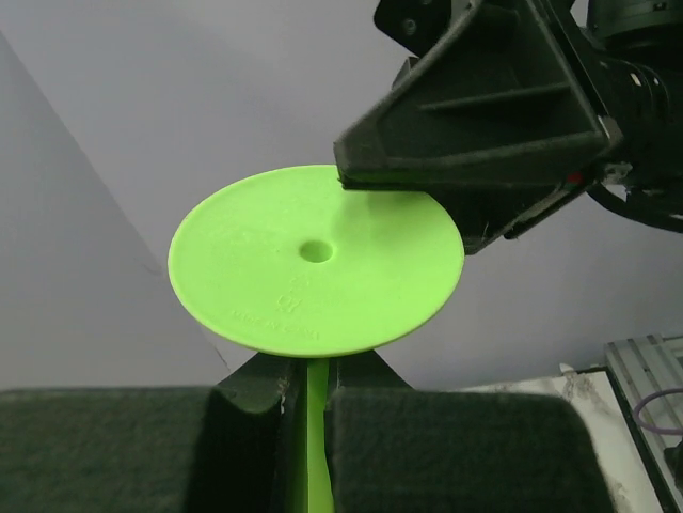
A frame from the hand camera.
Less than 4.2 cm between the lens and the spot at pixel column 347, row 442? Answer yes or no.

yes

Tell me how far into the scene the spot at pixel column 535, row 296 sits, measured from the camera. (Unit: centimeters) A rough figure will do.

It's about 70 cm away.

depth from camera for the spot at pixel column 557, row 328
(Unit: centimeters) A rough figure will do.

72 cm from the camera.

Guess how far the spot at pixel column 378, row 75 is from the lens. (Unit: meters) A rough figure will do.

The camera is 0.56 m from the spot at pixel column 378, row 75.

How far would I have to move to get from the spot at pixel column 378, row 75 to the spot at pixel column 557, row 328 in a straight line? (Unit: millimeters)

Around 515 mm, point to point.

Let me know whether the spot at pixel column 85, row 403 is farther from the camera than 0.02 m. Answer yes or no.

yes

